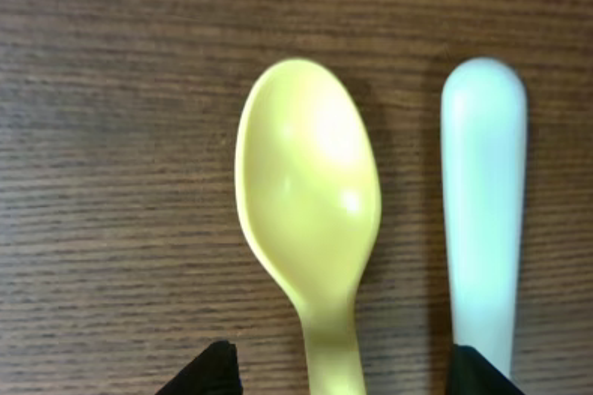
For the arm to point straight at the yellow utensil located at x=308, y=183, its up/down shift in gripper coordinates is 25 millimeters up.
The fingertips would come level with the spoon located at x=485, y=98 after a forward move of 44 millimeters.
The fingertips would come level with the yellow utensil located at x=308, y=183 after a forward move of 31 millimeters.
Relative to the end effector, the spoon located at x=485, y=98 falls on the right.
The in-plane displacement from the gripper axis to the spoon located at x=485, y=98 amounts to 34 millimeters right and 42 millimeters up.
